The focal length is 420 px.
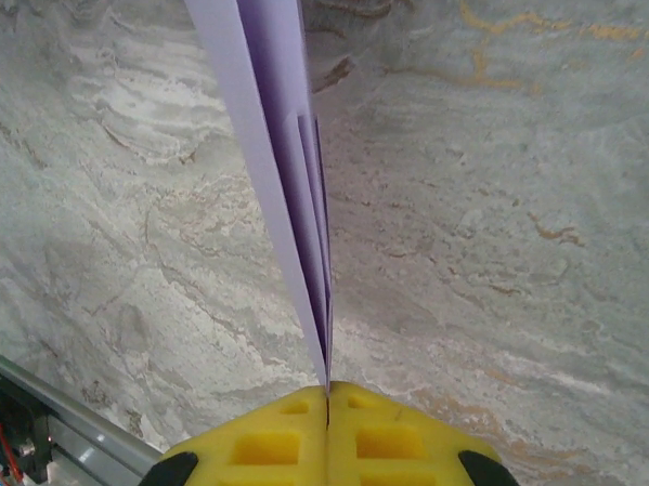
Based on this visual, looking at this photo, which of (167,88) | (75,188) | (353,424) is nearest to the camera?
(353,424)

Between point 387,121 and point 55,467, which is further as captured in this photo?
point 55,467

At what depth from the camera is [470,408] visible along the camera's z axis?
0.137 m

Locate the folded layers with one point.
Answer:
(289, 170)

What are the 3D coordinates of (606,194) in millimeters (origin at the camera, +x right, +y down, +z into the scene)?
(73, -13, 109)

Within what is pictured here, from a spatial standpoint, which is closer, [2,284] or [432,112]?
[432,112]

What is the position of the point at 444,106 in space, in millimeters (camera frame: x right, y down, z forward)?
(36, -41, 128)

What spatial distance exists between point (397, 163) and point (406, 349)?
2.51 inches

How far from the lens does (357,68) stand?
0.143 metres

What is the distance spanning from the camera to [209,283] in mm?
201

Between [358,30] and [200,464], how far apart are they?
13.4 centimetres

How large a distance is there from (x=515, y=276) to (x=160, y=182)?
16.7cm

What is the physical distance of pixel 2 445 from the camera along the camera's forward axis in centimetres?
36.6

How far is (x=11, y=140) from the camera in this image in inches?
11.82

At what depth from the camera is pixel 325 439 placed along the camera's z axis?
2.64 inches

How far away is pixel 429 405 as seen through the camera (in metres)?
0.145

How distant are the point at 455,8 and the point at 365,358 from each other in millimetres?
119

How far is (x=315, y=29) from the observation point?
14.9cm
